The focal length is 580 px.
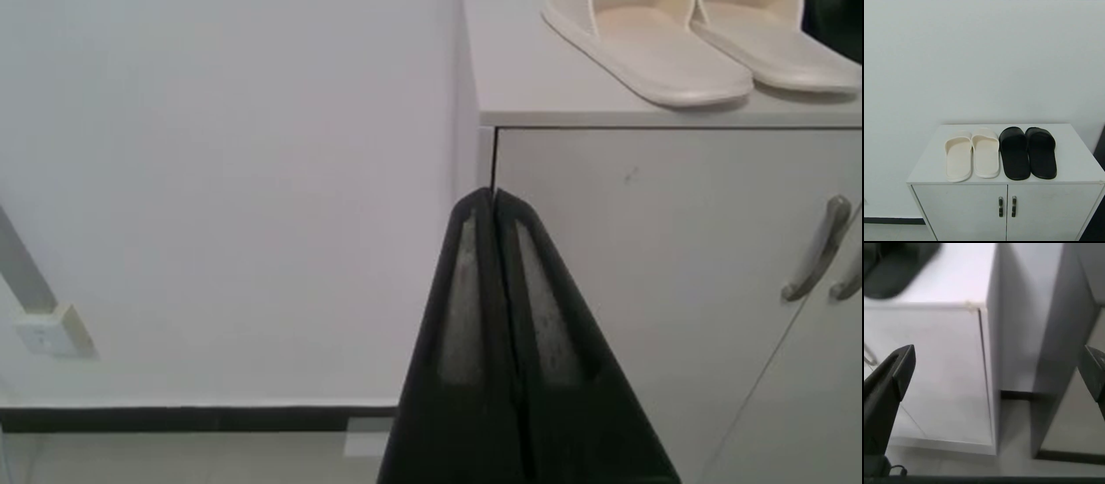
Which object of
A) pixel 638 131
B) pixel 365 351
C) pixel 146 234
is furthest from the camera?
pixel 365 351

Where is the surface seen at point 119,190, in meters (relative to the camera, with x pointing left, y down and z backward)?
(0.340, -0.056, -0.618)

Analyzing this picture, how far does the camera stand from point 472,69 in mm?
324

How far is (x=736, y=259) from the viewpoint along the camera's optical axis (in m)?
0.36

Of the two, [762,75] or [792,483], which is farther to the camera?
[792,483]

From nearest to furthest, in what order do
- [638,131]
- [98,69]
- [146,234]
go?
[638,131] → [98,69] → [146,234]

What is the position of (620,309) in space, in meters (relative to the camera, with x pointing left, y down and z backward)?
(-0.128, 0.046, -0.385)

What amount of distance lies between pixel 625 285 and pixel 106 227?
0.57 m

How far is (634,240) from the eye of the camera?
346 millimetres

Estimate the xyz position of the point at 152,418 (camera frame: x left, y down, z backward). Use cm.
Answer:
(42.3, 26.6, -86.3)

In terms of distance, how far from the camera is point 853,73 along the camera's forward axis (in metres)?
0.30

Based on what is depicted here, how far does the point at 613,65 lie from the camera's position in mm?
320

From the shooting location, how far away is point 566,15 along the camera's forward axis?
0.36 meters

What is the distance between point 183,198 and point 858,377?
2.184ft

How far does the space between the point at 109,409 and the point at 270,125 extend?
555 mm

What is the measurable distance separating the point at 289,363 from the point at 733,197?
64.0 centimetres

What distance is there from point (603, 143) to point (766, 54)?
0.11 metres

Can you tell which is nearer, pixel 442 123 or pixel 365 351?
pixel 442 123

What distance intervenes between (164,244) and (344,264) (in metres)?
0.21

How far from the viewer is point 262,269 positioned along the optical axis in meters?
0.69

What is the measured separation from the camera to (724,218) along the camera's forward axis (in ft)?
1.11

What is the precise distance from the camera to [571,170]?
1.016 ft

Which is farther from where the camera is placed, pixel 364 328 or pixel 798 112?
pixel 364 328
